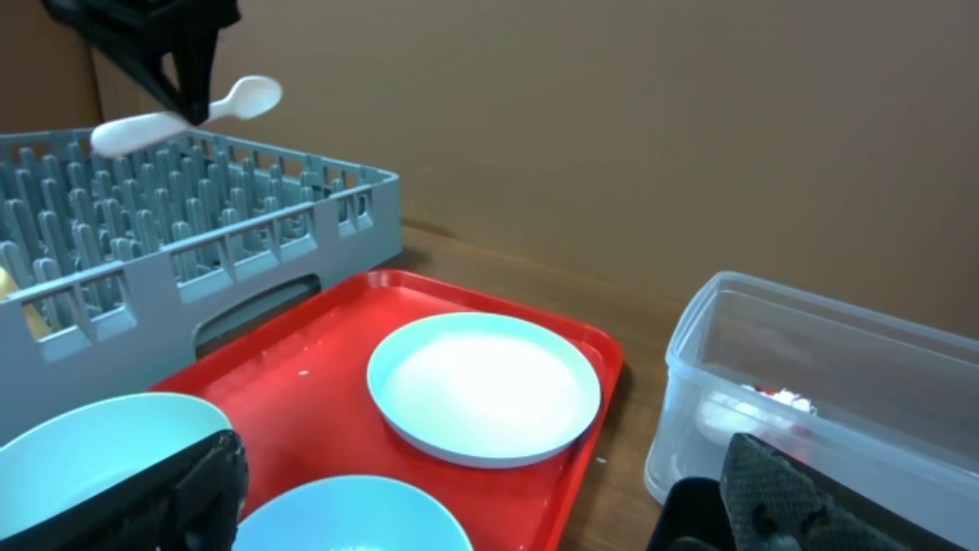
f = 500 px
| camera depth of the plate located at <484, 387> | 16.1 inches |
